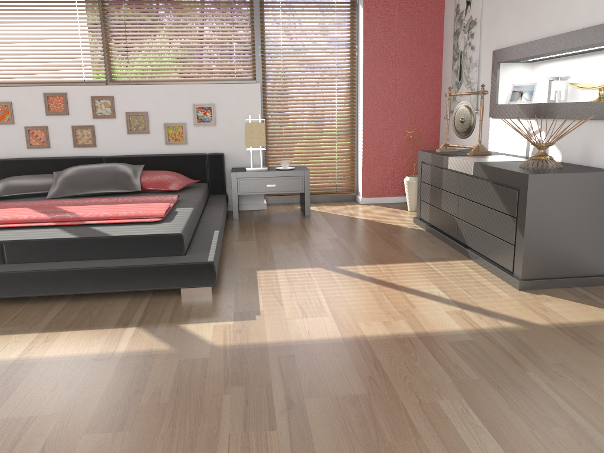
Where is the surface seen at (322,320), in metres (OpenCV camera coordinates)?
(0.09, 0.43, 2.39)

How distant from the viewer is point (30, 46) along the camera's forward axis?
4.86 meters

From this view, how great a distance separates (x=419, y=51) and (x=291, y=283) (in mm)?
3207

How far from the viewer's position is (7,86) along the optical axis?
4922mm

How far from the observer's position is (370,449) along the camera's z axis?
1477mm

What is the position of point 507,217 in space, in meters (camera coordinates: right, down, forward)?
(1.12, -0.05, 2.86)

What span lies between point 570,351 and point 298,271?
1.55 metres

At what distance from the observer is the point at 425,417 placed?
1624 mm

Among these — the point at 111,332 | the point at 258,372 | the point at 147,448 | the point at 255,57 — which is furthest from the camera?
the point at 255,57

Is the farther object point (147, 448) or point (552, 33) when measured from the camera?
point (552, 33)

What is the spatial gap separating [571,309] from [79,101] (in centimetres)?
429

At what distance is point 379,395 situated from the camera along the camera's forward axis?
1.76 m

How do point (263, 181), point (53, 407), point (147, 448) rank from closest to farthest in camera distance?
point (147, 448)
point (53, 407)
point (263, 181)

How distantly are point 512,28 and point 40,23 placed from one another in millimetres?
4095

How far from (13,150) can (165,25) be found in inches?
71.5

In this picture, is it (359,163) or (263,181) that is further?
(359,163)

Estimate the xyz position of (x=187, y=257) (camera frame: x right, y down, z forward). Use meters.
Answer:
(-0.61, 0.16, 2.79)

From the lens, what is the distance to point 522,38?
367cm

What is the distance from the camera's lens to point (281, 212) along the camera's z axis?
196 inches

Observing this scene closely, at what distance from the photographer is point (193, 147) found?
4.96 meters

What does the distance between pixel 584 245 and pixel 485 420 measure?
154cm

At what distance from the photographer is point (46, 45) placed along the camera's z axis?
4.89 meters

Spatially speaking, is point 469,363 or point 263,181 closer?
point 469,363
